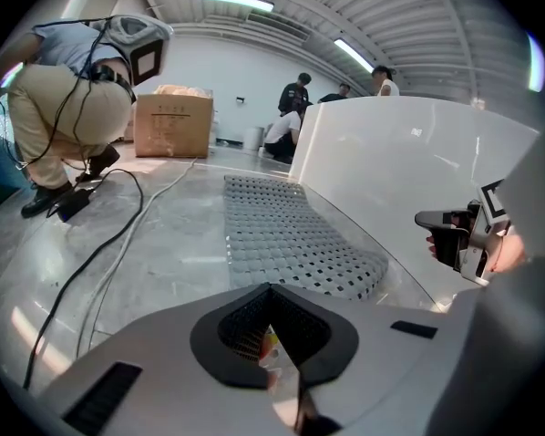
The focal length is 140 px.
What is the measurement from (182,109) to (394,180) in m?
1.260

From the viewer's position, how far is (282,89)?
102.00 inches

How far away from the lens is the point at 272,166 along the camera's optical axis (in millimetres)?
1279

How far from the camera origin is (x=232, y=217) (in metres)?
0.369

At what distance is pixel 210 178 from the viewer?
607 millimetres

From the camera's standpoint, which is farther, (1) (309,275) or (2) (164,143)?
(2) (164,143)

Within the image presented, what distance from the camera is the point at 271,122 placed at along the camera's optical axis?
297.8 cm

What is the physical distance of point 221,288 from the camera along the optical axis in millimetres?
193

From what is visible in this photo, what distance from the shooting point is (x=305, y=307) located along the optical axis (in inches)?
2.99

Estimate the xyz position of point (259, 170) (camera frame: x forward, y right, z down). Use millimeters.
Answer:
(996, -98, -360)

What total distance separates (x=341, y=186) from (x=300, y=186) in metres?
0.212

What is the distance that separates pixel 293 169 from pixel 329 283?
39.52 inches

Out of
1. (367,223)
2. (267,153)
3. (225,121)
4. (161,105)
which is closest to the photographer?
(367,223)

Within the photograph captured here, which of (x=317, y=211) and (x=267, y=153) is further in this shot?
(x=267, y=153)

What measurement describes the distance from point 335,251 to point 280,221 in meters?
0.177

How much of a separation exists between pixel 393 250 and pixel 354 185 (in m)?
0.321

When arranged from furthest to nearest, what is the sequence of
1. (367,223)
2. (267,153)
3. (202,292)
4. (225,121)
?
(225,121) → (267,153) → (367,223) → (202,292)

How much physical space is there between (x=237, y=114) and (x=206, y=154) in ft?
8.410

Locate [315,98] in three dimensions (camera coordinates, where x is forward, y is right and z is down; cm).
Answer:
(285.9, 116.7, -315.6)

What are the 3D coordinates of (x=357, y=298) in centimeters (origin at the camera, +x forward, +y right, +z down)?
(18.8, 14.0, 13.2)

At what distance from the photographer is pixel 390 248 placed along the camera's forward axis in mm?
408

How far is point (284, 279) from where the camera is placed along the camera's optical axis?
0.232 meters

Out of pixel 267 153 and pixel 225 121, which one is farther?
pixel 225 121
